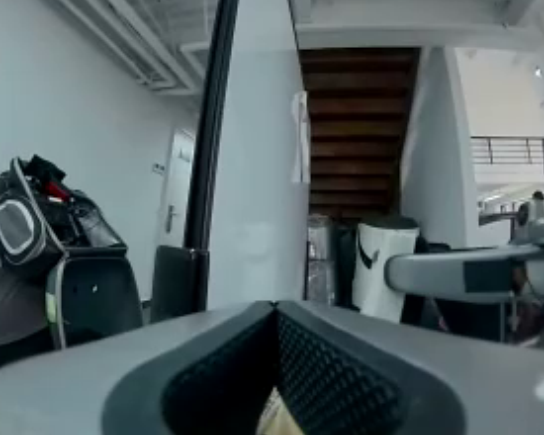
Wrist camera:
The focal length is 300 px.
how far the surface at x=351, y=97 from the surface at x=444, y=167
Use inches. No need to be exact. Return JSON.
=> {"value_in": 44}
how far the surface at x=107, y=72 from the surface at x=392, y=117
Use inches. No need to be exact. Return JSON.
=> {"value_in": 112}
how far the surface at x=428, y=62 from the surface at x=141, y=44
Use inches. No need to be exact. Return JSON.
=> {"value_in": 100}
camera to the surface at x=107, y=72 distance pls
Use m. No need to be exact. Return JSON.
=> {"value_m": 2.27}
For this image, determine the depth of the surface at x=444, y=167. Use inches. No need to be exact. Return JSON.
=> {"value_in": 85}
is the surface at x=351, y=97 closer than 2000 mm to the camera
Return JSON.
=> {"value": false}
